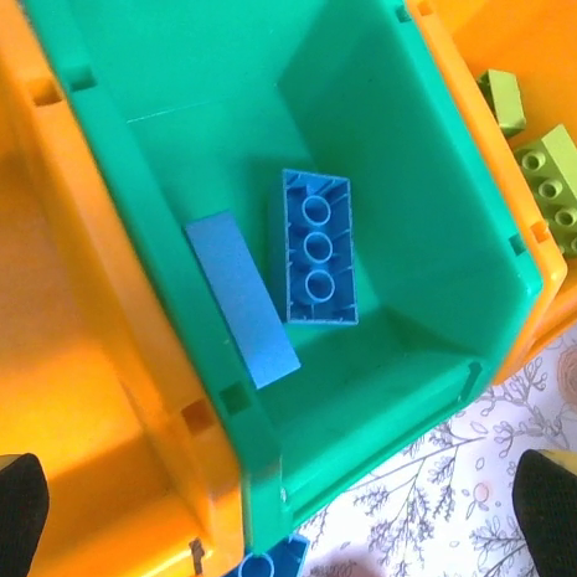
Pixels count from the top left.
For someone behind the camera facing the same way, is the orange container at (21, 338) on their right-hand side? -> no
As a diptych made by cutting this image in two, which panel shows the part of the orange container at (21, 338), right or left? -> left
